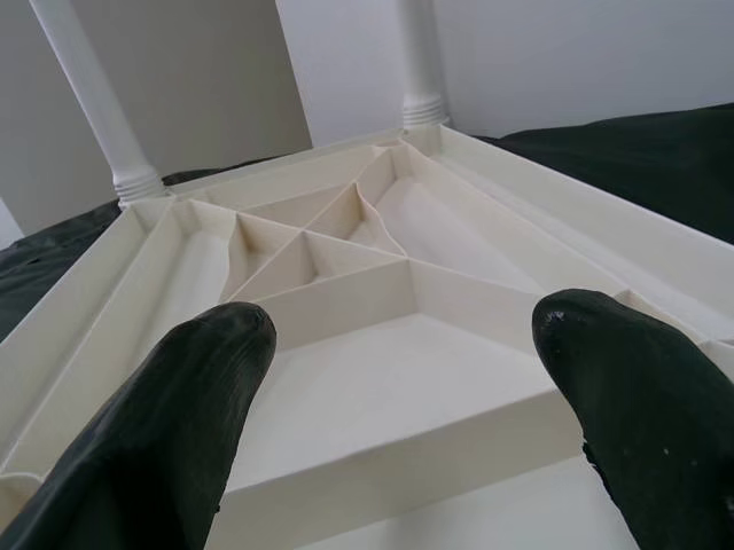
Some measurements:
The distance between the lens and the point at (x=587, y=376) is 80 mm.
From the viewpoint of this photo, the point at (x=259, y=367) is 87 mm away.
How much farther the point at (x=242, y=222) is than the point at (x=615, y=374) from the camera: 229 mm.
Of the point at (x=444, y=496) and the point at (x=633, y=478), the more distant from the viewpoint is the point at (x=444, y=496).
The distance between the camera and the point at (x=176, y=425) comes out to 63 mm.
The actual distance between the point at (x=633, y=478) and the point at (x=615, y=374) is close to 16 mm.
